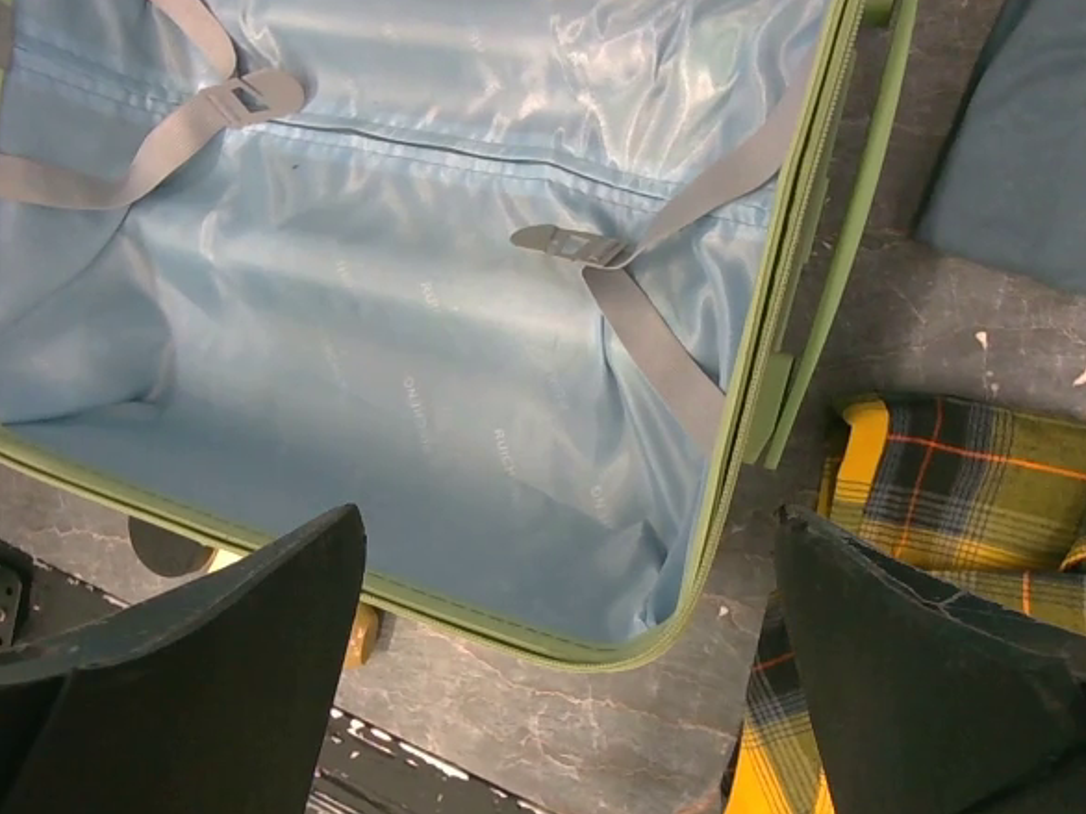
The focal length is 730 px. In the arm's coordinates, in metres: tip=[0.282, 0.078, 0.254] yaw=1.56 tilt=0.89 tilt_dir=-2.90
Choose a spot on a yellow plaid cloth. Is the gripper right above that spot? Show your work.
Yellow plaid cloth: pixel (1038, 514)
Where the gripper would land: (696, 452)
Gap right in the image: about 0.150 m
Gap up in the image: about -0.025 m
Image right, in the arm's axes = (cos(yaw), sin(yaw)) = (cos(1.56), sin(1.56)) = (0.011, 1.000)
Image up, in the arm's axes = (-sin(yaw), cos(yaw)) = (-1.000, 0.011)
Move = gap right * image right + gap up * image up = 0.150 * (0.011, 1.000) + (-0.025) * (-1.000, 0.011) = (0.027, 0.150) m
Target = tip + move = (0.282, 0.078) + (0.027, 0.150) = (0.309, 0.228) m
Length of the move = sqrt(0.027^2 + 0.150^2) = 0.152 m
Lined up (within 0.02 m)? 0.152 >= 0.02, so no
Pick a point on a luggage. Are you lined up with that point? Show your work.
Luggage: pixel (449, 269)
Where the gripper would land: (696, 452)
Gap right in the image: about -0.133 m
Gap up in the image: about 0.098 m
Image right, in the arm's axes = (cos(yaw), sin(yaw)) = (cos(1.56), sin(1.56)) = (0.011, 1.000)
Image up, in the arm's axes = (-sin(yaw), cos(yaw)) = (-1.000, 0.011)
Move = gap right * image right + gap up * image up = -0.133 * (0.011, 1.000) + 0.098 * (-1.000, 0.011) = (-0.099, -0.132) m
Target = tip + move = (0.282, 0.078) + (-0.099, -0.132) = (0.183, -0.054) m
Length of the move = sqrt((-0.099)^2 + (-0.132)^2) = 0.165 m
Lined up (within 0.02 m)? 0.165 >= 0.02, so no
